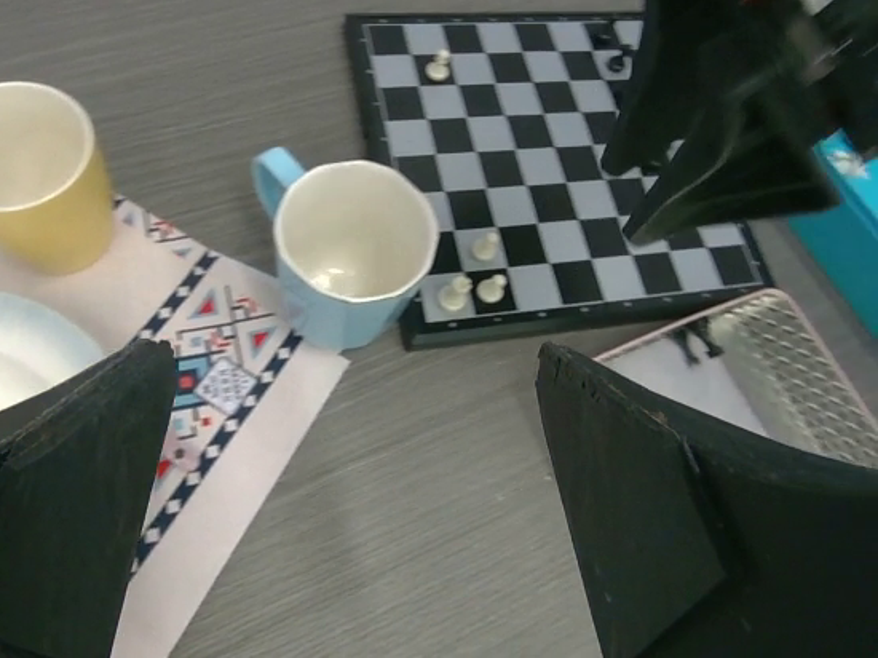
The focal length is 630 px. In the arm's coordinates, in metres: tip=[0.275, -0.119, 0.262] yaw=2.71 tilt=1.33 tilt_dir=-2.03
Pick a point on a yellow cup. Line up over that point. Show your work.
Yellow cup: pixel (10, 155)
Spot straight below the gripper: (309, 491)
Error right in the picture ≈ -0.186 m
Error up in the picture ≈ 0.176 m
Picture right, in the arm's axes = (cos(yaw), sin(yaw)) = (cos(2.71), sin(2.71)) = (-0.908, 0.418)
Picture up, in the arm's axes = (-sin(yaw), cos(yaw)) = (-0.418, -0.908)
Move = error right × picture right + error up × picture up = -0.186 × (-0.908, 0.418) + 0.176 × (-0.418, -0.908) = (0.095, -0.238) m
Goal = tip + move = (0.275, -0.119) + (0.095, -0.238) = (0.370, -0.357) m
Length of the move = √(0.095² + (-0.238)²) = 0.256 m
Lined up already (within 0.02 m)? 0.256 ≥ 0.02, so no
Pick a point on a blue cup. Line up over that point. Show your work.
Blue cup: pixel (355, 230)
Spot straight below the gripper: (309, 491)
Error right in the picture ≈ 0.020 m
Error up in the picture ≈ 0.146 m
Picture right, in the arm's axes = (cos(yaw), sin(yaw)) = (cos(2.71), sin(2.71)) = (-0.908, 0.418)
Picture up, in the arm's axes = (-sin(yaw), cos(yaw)) = (-0.418, -0.908)
Move = error right × picture right + error up × picture up = 0.020 × (-0.908, 0.418) + 0.146 × (-0.418, -0.908) = (-0.079, -0.124) m
Goal = tip + move = (0.275, -0.119) + (-0.079, -0.124) = (0.196, -0.243) m
Length of the move = √((-0.079)² + (-0.124)²) = 0.147 m
Lined up already (within 0.02 m)? 0.147 ≥ 0.02, so no
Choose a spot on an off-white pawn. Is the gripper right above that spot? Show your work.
Off-white pawn: pixel (454, 294)
Spot straight below the gripper: (309, 491)
Error right in the picture ≈ 0.090 m
Error up in the picture ≈ 0.123 m
Picture right, in the arm's axes = (cos(yaw), sin(yaw)) = (cos(2.71), sin(2.71)) = (-0.908, 0.418)
Picture up, in the arm's axes = (-sin(yaw), cos(yaw)) = (-0.418, -0.908)
Move = error right × picture right + error up × picture up = 0.090 × (-0.908, 0.418) + 0.123 × (-0.418, -0.908) = (-0.133, -0.074) m
Goal = tip + move = (0.275, -0.119) + (-0.133, -0.074) = (0.142, -0.193) m
Length of the move = √((-0.133)² + (-0.074)²) = 0.152 m
Lined up (within 0.02 m)? 0.152 ≥ 0.02, so no
